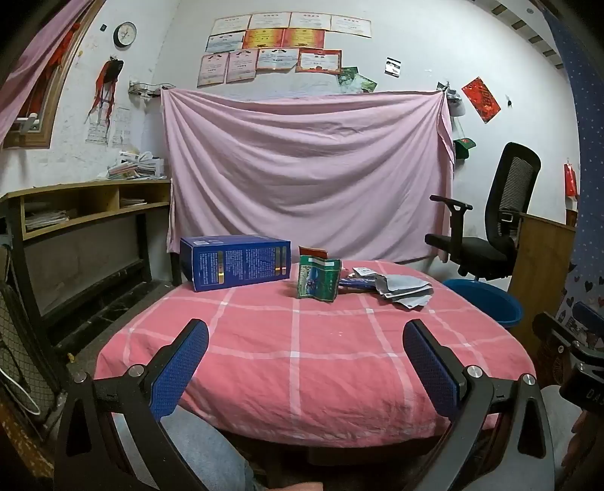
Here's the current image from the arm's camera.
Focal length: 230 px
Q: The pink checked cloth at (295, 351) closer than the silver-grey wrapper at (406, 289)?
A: Yes
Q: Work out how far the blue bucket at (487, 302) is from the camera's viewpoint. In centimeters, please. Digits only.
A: 52.3
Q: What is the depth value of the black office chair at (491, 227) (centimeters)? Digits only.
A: 68.0
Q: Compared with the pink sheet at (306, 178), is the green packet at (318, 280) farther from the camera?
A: No
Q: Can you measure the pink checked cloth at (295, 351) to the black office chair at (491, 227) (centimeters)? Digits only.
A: 89.6
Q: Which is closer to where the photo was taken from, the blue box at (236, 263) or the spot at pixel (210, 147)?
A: blue box at (236, 263)
